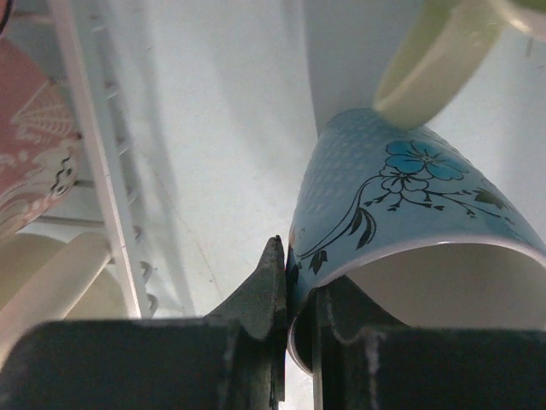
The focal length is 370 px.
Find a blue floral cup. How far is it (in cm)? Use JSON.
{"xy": [407, 224], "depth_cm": 9.4}
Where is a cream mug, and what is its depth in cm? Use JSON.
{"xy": [450, 40], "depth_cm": 10.0}
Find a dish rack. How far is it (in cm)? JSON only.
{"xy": [85, 76], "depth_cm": 12.4}
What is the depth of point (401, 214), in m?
0.096
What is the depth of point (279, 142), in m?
0.201
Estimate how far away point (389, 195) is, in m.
0.103
